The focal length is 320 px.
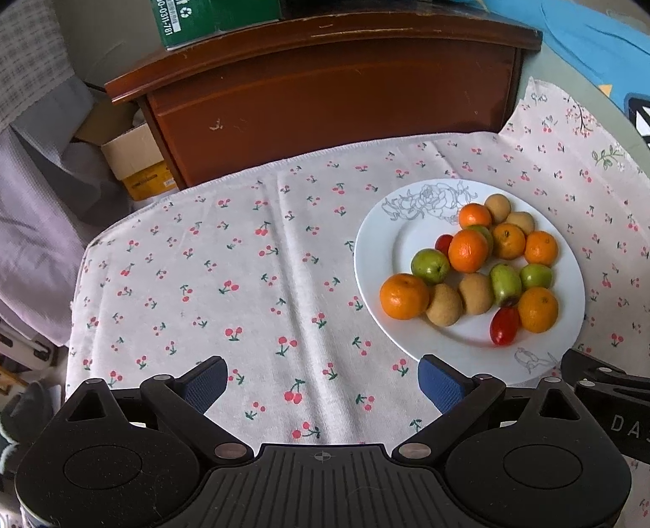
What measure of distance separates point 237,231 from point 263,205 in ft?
0.131

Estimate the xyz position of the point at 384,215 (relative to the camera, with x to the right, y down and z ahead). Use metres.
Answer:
(0.052, -0.043, 0.269)

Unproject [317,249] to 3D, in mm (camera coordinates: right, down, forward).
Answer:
(-6, -13, 269)

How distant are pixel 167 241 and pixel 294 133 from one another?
182 mm

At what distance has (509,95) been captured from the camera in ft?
1.059

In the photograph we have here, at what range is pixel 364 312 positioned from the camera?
230mm

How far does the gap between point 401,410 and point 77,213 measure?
52.5cm

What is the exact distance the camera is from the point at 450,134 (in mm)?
357

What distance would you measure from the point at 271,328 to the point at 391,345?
89 mm

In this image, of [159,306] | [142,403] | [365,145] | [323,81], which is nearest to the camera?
[142,403]

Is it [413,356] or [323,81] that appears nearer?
[413,356]

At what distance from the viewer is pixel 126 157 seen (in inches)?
15.83

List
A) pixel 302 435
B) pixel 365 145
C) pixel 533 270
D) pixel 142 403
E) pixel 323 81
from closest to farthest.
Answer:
pixel 142 403, pixel 302 435, pixel 533 270, pixel 323 81, pixel 365 145

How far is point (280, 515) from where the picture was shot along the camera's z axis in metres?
0.041

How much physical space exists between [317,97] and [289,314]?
0.740ft

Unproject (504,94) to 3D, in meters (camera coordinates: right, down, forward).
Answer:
(0.236, -0.228, 0.322)

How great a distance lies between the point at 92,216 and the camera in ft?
1.377

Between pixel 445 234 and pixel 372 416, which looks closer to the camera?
pixel 372 416

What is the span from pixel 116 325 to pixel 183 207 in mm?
151

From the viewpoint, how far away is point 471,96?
322 mm

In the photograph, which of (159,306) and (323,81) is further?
(323,81)

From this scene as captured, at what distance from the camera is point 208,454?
0.189 feet

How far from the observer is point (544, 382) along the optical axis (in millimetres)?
78
